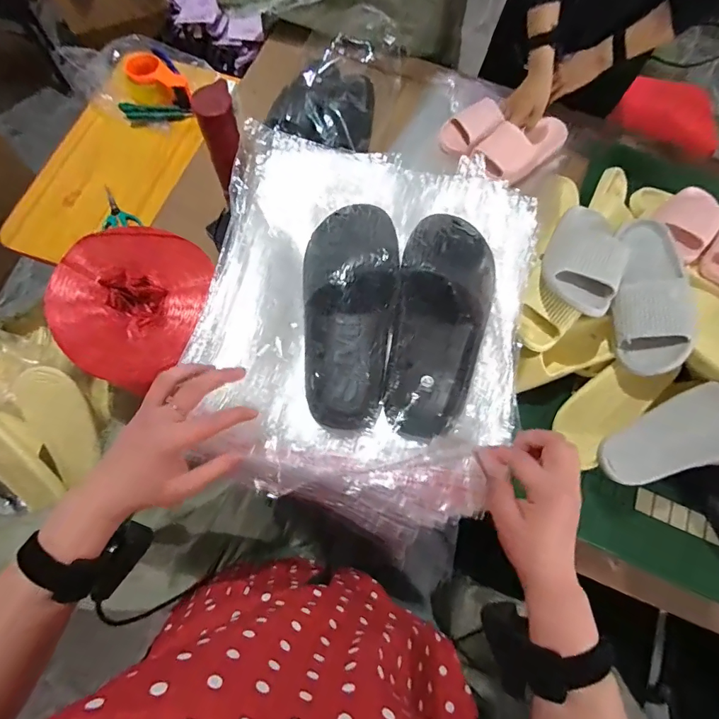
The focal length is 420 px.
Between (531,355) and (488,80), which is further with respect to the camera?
(488,80)

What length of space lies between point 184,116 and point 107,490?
3.100ft

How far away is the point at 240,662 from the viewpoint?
25.8 cm

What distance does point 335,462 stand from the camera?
44.5 centimetres

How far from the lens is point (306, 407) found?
455 millimetres

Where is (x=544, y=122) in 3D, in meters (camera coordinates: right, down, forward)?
(0.425, -0.547, 0.978)

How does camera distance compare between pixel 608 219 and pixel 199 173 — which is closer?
pixel 608 219

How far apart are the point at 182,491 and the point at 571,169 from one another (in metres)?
1.083

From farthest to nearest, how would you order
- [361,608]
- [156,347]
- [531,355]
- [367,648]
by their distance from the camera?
[531,355] → [156,347] → [361,608] → [367,648]

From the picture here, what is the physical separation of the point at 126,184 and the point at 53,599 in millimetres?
891

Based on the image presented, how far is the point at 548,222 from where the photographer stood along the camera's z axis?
34.53 inches

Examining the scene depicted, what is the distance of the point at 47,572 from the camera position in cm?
33.7

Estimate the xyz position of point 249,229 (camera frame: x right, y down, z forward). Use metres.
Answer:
(-0.148, -0.173, 0.555)

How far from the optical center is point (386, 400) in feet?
1.441

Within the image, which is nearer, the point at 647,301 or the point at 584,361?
the point at 647,301

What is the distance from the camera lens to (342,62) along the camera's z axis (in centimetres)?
97.9

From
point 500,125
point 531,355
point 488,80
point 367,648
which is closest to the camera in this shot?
point 367,648

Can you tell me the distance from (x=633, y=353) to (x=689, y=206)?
37.5cm

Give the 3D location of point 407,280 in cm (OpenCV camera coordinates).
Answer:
(5.0, -8.5, 45.1)

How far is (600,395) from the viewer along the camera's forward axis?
736 mm

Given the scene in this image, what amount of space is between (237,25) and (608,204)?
1164 millimetres

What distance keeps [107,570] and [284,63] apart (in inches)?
42.28

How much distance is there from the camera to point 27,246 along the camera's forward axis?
863 mm
